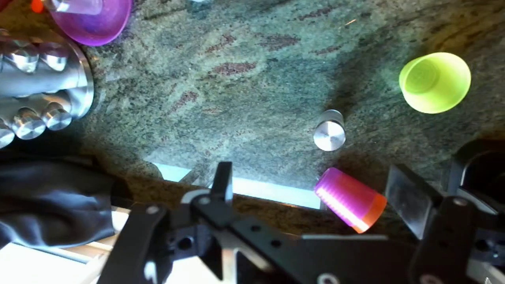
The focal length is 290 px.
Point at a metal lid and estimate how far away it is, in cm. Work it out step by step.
Location: (330, 133)
Edges: (313, 135), (345, 135)
Apparent span = 345 - 313 = 32 px
Real span ≈ 4.4 cm
Distance from the camera = focal length × real span / apparent span = 290 × 4.4 / 32 = 39.9 cm
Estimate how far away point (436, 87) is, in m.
0.430
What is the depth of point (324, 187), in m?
0.483
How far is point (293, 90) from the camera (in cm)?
50.4
